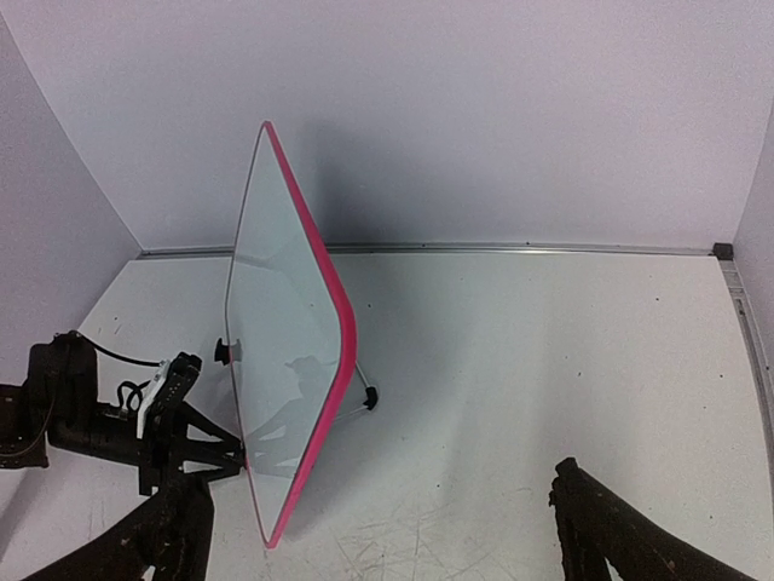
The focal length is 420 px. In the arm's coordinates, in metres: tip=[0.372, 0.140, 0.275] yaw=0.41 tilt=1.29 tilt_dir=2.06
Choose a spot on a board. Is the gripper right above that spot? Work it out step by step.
Board: pixel (284, 363)
Going straight down, the gripper lands: below the image
Gap right in the image ≈ -0.092 m
Gap up in the image ≈ 0.132 m
Image right, in the arm's axes = (cos(yaw), sin(yaw)) = (cos(0.41), sin(0.41)) = (0.917, 0.399)
Image up, in the arm's axes = (-sin(yaw), cos(yaw)) = (-0.399, 0.917)
Move = gap right × image right + gap up × image up = -0.092 × (0.917, 0.399) + 0.132 × (-0.399, 0.917) = (-0.137, 0.084) m
Target = tip + move = (0.372, 0.140) + (-0.137, 0.084) = (0.235, 0.224) m
Length of the move = √((-0.137)² + 0.084²) = 0.161 m
Lined up (within 0.02 m)? 0.161 ≥ 0.02, so no
